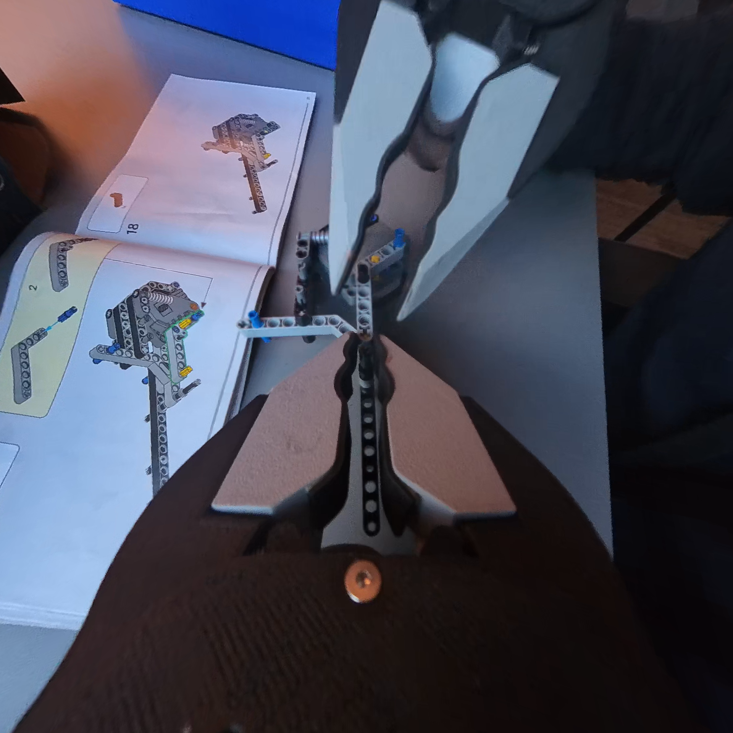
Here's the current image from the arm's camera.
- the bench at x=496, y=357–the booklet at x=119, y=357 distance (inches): 8
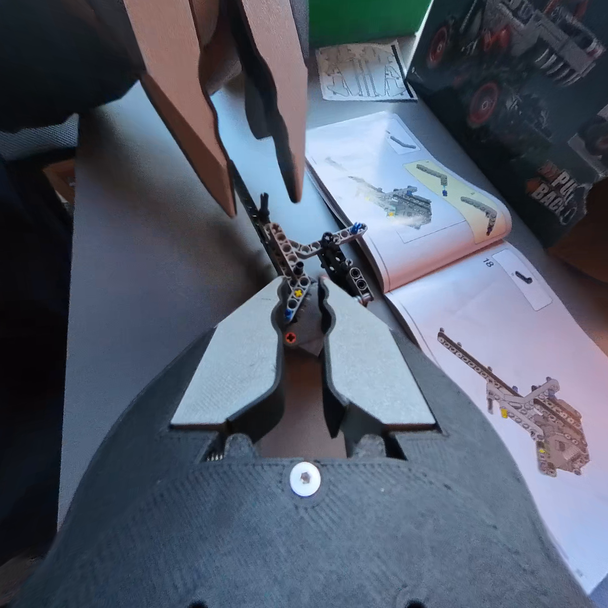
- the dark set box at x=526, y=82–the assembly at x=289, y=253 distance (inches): 9
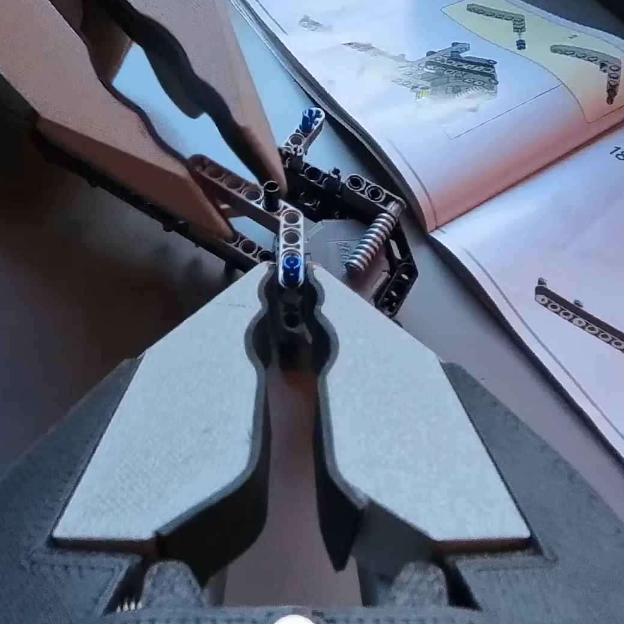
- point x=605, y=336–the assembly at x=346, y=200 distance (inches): 4
